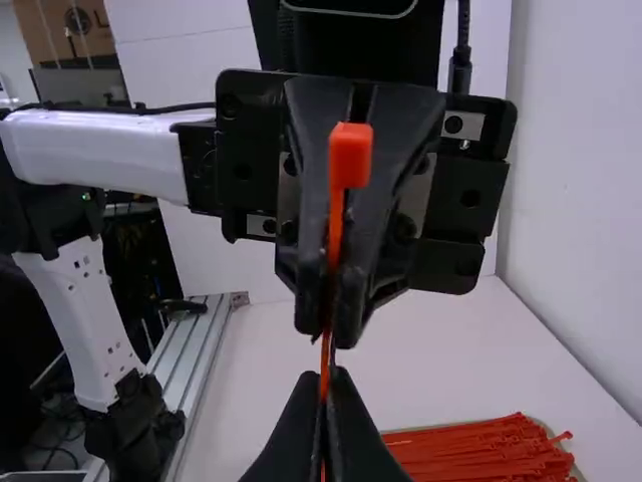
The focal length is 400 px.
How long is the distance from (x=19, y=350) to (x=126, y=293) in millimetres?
490

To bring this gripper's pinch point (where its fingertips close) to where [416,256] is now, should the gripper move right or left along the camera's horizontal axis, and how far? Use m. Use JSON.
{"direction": "right", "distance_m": 0.033}

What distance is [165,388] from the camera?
677 mm

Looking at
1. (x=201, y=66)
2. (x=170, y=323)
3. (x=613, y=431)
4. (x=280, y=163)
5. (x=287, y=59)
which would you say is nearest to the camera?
(x=280, y=163)

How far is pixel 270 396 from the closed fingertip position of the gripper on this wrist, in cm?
63.8

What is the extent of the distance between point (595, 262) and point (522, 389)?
0.803ft

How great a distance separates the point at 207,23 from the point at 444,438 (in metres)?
0.819

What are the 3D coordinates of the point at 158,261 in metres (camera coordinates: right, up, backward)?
(-0.804, -0.078, -1.933)

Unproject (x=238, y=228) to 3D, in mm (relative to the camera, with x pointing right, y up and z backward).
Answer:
(-34, 7, -158)

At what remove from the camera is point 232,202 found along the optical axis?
0.490 ft

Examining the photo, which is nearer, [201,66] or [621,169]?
[621,169]

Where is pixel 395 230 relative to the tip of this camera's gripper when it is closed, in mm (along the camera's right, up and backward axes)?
(22, 40, -29)

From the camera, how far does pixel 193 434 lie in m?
0.622

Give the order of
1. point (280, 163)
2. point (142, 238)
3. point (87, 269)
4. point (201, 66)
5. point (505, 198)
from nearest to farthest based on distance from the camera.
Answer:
point (280, 163) < point (87, 269) < point (201, 66) < point (505, 198) < point (142, 238)

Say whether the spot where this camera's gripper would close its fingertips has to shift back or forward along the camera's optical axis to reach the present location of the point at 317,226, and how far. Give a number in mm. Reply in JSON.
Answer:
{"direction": "back", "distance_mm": 27}

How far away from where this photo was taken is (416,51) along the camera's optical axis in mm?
132

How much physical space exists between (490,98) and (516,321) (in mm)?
782

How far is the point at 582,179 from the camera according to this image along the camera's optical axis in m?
0.664

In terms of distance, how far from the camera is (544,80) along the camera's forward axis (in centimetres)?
73.9

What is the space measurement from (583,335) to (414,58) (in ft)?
2.474

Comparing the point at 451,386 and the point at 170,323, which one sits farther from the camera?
the point at 170,323

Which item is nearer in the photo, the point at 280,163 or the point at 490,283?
the point at 280,163

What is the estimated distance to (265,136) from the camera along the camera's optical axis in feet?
0.434

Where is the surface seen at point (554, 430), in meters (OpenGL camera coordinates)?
(0.336, -0.267, -0.564)

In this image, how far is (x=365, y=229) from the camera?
68mm

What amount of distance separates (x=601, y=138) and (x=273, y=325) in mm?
702

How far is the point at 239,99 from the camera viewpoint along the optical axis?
0.421 feet
